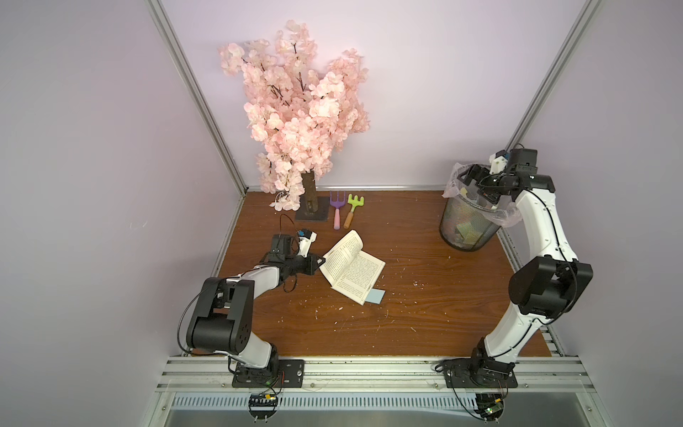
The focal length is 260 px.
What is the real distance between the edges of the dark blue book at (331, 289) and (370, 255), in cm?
19.2
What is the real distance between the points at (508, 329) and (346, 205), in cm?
76.4
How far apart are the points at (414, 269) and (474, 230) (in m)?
0.257
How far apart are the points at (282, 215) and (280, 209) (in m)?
0.021
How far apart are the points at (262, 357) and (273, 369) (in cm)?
7.4
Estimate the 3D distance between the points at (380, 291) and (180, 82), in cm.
96.8
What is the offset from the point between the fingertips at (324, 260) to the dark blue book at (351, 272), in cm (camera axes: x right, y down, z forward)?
9.5, 5.0, 2.0
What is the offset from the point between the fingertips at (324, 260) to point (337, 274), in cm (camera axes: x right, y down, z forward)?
4.7, 4.5, -2.2
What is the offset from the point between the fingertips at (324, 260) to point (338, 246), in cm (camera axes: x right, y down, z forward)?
4.7, -4.9, 1.6
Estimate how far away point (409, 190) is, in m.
1.239
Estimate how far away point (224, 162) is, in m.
1.115
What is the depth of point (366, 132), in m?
1.013
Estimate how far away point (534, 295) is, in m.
0.502
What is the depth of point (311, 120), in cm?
65.4
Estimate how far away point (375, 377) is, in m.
0.758
